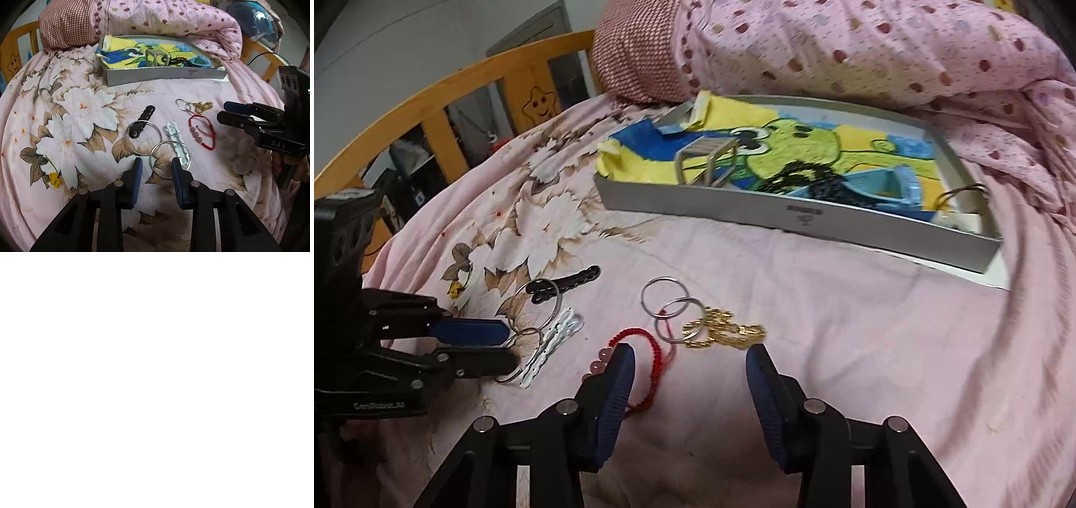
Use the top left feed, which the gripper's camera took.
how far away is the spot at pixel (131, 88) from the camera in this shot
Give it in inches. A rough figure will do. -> 8
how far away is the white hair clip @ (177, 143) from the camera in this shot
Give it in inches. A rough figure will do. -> 6
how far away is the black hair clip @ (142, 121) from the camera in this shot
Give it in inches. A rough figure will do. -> 6
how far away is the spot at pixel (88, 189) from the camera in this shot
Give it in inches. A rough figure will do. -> 4
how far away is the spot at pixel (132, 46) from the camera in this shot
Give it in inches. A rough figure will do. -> 12
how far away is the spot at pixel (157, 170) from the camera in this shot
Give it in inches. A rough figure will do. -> 5
